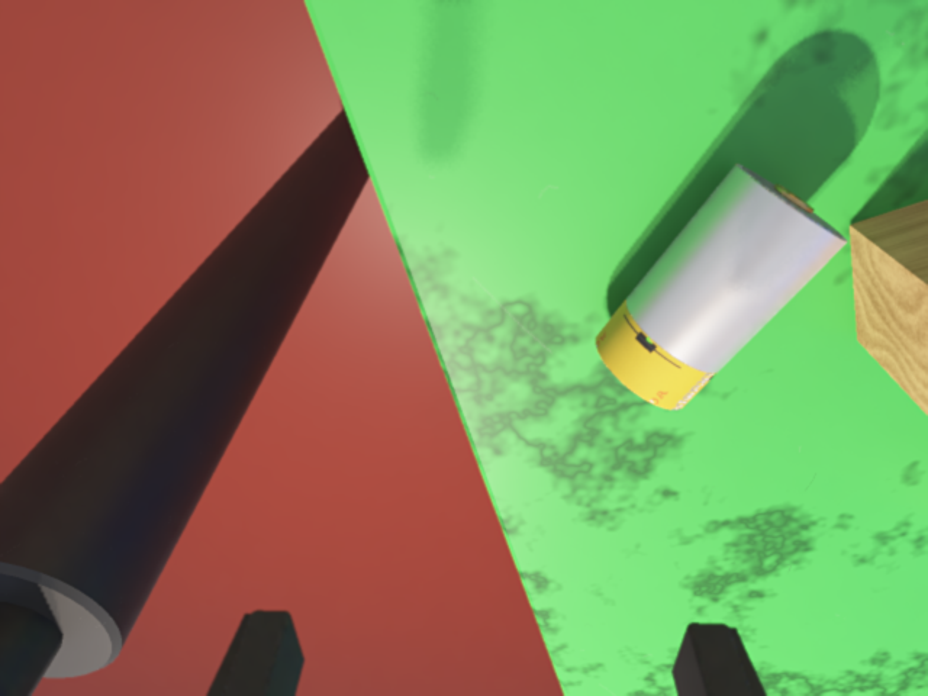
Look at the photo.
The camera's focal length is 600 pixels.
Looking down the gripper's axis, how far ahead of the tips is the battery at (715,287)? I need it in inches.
2.8 in
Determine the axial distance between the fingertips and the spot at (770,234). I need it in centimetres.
7.1 cm
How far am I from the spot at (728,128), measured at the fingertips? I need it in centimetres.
13.8 cm
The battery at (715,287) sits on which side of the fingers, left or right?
right
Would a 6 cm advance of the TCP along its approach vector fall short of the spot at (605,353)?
yes
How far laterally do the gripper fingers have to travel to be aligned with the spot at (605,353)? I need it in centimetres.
3.3 cm right
